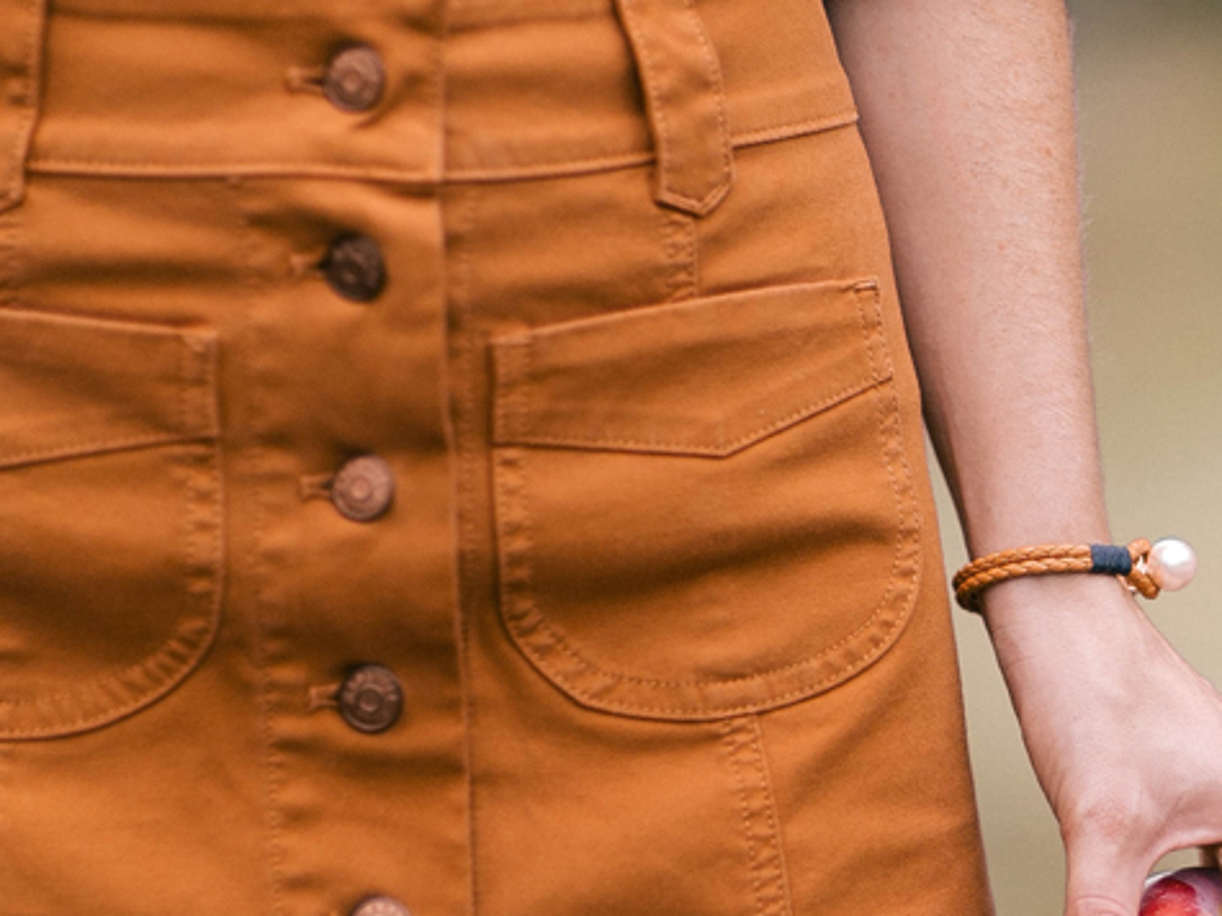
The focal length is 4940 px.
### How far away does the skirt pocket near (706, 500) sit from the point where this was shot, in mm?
1464

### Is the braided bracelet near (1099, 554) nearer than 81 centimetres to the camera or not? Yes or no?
No

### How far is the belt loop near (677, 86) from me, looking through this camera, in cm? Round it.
146

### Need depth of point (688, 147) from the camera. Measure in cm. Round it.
146

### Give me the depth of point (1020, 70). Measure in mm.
1578

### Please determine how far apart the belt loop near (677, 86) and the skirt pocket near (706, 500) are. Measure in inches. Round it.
5

